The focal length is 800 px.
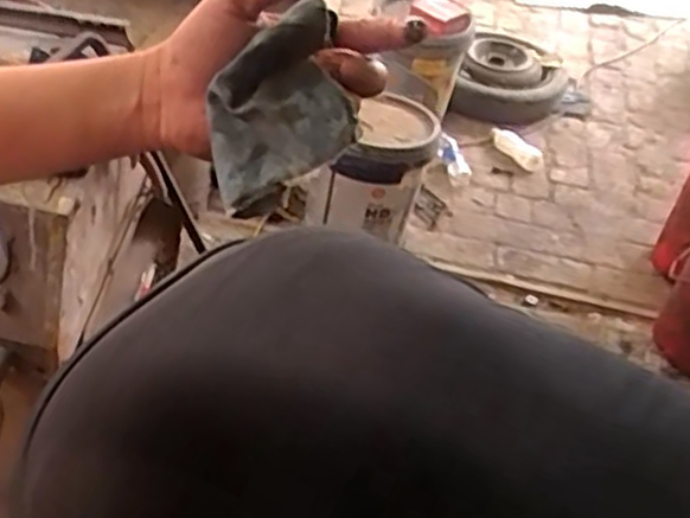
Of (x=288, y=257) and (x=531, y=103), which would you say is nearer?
(x=288, y=257)

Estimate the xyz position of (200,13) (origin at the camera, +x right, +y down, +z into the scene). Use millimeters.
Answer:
(-78, -131, 422)

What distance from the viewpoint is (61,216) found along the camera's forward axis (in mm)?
992

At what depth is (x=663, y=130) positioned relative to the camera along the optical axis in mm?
2588

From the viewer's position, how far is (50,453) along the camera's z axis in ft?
1.82

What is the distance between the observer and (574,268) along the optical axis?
212.7 centimetres

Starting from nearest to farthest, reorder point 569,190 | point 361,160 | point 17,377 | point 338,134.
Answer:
point 338,134, point 17,377, point 361,160, point 569,190

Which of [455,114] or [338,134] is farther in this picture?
[455,114]

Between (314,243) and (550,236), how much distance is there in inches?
67.66

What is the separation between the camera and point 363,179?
74.28 inches

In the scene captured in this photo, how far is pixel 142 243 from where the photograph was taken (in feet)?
4.65

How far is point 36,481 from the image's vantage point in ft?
1.79

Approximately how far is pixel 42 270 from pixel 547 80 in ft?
6.25

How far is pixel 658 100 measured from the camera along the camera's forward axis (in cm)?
278.3

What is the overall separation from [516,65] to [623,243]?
0.68 m

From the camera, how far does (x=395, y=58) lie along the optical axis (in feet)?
7.63

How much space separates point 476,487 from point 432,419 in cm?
4.5

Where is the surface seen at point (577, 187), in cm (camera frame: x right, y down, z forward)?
(62.9, -19.8, 240.0)

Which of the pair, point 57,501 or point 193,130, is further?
point 57,501

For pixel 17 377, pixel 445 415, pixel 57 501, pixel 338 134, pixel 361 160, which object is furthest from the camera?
pixel 361 160

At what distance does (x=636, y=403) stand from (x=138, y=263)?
3.465ft

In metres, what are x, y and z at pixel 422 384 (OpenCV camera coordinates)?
(0.042, 0.074, 0.487)

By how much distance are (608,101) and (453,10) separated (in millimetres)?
704
